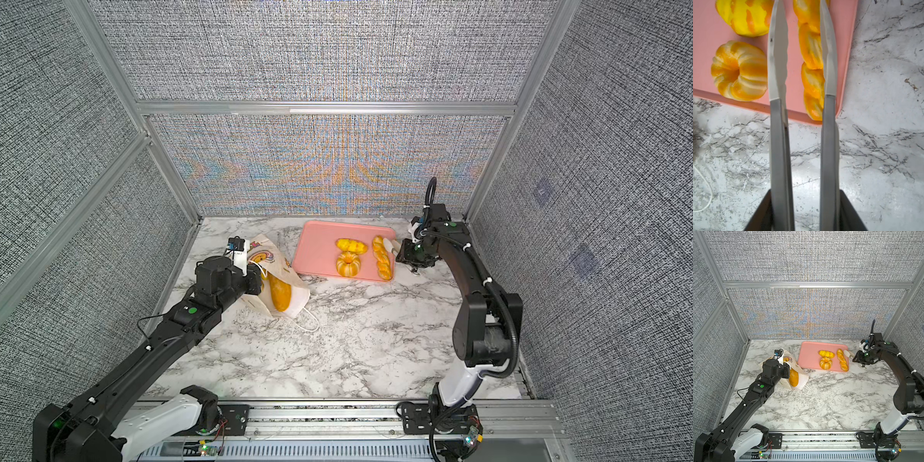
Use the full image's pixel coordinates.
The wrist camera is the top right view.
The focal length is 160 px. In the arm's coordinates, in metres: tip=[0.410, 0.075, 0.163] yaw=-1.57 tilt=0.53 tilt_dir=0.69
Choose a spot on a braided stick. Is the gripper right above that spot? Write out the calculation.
Braided stick: at (809, 44)
Going straight down, the gripper lands at: (805, 199)
Error right in the picture ≈ -0.037 m (measured in the arm's xy plane; from this camera angle, the point appears right of the landing spot)
Error up in the picture ≈ 0.119 m
Picture right, in the arm's axes = (cos(yaw), sin(yaw)) = (cos(-1.57), sin(-1.57)) = (0.001, -1.000)
Picture up, in the arm's axes = (-sin(yaw), cos(yaw)) = (1.000, 0.001)
Move = error right × picture right + error up × picture up = -0.037 × (0.001, -1.000) + 0.119 × (1.000, 0.001) = (0.119, 0.037) m
Goal = tip + move = (0.410, 0.075) + (0.119, 0.037) = (0.529, 0.112) m
Length of the move = √(0.119² + 0.037²) = 0.125 m
Lined up (within 0.02 m)? 0.125 ≥ 0.02, so no
